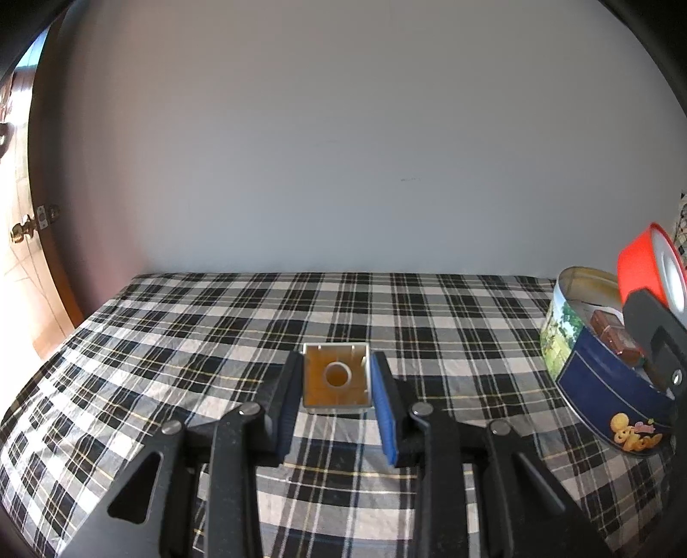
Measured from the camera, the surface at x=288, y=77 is 262 millimeters away.
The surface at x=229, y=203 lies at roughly 362 millimeters from the camera.
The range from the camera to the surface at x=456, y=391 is 190 millimeters.
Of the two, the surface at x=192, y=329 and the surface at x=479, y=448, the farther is the surface at x=192, y=329.
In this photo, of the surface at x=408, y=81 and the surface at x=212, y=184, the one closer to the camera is the surface at x=408, y=81.
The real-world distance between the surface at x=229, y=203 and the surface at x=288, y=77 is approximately 209 millimeters.
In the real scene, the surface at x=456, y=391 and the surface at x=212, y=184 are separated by 414 millimeters, point to point.
